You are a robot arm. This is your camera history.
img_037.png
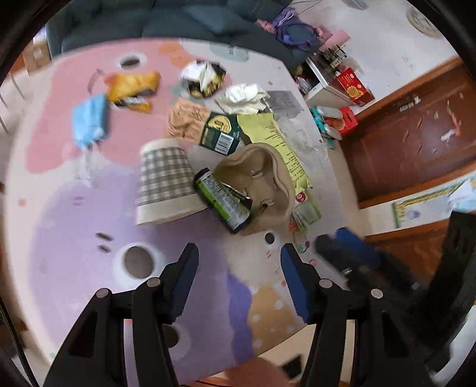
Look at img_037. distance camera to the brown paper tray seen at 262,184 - 24.6 centimeters
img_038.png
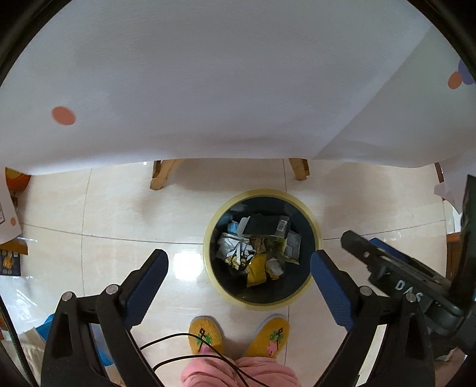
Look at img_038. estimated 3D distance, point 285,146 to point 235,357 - 67.9 centimeters
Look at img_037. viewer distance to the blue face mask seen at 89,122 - 17.0 centimeters
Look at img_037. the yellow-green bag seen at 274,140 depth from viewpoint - 26.8 centimeters
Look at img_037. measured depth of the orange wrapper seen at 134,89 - 21.1 centimeters
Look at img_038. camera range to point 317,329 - 50.9 centimeters
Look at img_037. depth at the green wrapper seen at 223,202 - 20.0 centimeters
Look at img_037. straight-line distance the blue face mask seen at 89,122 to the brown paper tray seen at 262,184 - 26.0 centimeters
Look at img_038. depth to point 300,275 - 35.9 centimeters
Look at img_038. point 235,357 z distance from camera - 46.4 centimeters
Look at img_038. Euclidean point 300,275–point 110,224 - 60.8 centimeters
